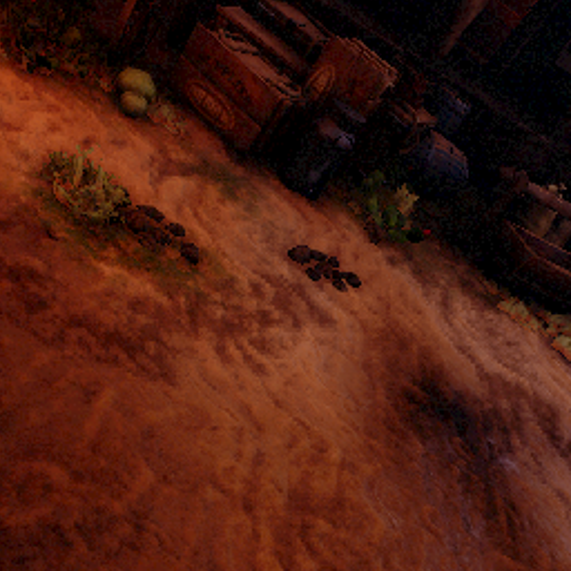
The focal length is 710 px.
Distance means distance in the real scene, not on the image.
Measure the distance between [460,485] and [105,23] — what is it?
5533 mm

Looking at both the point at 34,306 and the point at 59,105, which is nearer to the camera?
the point at 34,306

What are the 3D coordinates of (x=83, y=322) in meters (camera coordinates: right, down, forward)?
(-1.04, 0.19, 3.57)

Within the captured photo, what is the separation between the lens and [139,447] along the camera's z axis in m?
3.08

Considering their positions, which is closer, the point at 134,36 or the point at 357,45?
the point at 134,36

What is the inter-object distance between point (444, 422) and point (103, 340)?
266 cm

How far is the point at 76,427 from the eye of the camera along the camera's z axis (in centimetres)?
293

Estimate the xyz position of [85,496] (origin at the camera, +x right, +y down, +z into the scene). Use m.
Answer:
(-0.80, 0.84, 2.67)

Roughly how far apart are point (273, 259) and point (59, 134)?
1.75 meters

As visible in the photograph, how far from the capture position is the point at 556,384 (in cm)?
711

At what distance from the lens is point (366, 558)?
136 inches

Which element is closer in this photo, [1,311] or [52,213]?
[1,311]

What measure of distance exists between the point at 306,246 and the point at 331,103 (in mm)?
1872

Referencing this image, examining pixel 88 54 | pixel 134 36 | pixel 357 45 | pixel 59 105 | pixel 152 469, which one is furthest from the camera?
pixel 357 45

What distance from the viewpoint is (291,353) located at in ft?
15.0

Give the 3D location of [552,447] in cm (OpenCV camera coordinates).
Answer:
(203, 131, 591)

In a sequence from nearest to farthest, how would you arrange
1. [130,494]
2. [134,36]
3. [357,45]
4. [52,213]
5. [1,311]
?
1. [130,494]
2. [1,311]
3. [52,213]
4. [134,36]
5. [357,45]

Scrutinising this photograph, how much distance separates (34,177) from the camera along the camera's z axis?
4.36 m

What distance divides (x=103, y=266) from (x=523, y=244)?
17.5ft

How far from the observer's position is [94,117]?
5.57 meters

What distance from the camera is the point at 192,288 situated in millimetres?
4453

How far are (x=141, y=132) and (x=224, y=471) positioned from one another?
3439 millimetres

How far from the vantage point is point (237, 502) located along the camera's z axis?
3.19 metres
